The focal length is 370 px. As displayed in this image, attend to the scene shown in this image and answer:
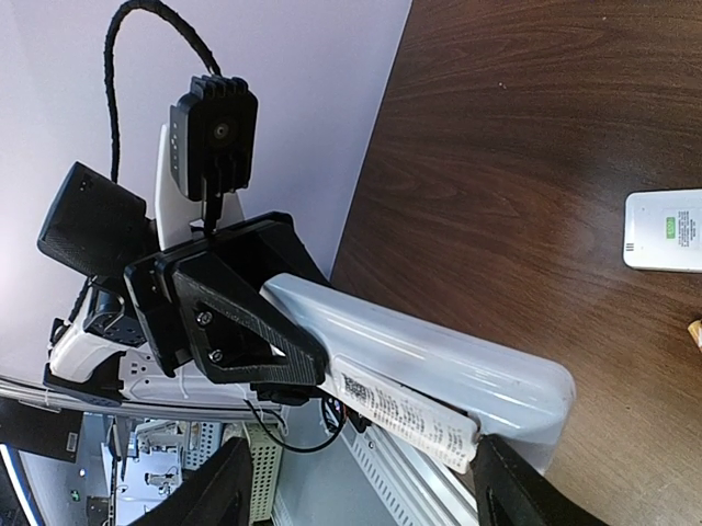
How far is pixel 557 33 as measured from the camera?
0.972 feet

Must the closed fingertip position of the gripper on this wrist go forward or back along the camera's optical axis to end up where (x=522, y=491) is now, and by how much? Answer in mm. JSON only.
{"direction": "back", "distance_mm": 31}

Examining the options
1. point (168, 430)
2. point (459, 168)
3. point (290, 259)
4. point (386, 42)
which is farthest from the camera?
point (168, 430)

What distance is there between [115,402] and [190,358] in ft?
1.123

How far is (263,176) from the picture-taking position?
0.606 meters

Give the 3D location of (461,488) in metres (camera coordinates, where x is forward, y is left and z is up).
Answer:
(0.328, -0.110, -0.237)

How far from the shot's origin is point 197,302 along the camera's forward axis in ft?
0.505

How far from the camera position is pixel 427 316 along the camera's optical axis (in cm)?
42.9

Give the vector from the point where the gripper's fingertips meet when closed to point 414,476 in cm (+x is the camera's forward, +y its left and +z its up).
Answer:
(30.0, -6.8, -20.4)

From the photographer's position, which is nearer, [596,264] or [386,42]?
[596,264]

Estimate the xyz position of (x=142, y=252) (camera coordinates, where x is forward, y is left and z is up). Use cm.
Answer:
(21.4, 13.9, 0.5)

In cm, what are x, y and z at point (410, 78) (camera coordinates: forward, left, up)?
(53.2, -8.6, 28.6)

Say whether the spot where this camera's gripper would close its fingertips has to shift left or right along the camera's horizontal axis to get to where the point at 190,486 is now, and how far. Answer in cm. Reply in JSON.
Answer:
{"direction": "left", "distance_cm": 3.7}

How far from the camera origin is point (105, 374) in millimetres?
400

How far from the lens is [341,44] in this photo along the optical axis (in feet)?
1.924

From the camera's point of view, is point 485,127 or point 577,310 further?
point 485,127

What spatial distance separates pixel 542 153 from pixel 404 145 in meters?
0.244

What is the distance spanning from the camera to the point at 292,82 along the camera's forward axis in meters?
0.577

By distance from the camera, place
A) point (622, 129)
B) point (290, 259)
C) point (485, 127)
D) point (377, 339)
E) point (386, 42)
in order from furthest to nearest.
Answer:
point (386, 42)
point (485, 127)
point (622, 129)
point (290, 259)
point (377, 339)

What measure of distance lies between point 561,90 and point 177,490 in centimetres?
39.3

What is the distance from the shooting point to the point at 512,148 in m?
0.346

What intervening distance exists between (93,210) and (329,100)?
507mm

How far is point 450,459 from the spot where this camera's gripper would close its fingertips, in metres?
0.029

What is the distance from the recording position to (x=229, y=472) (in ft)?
0.251

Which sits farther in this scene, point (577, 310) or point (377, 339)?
point (577, 310)

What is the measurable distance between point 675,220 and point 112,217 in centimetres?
36.5

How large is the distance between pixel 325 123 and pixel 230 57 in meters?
0.202
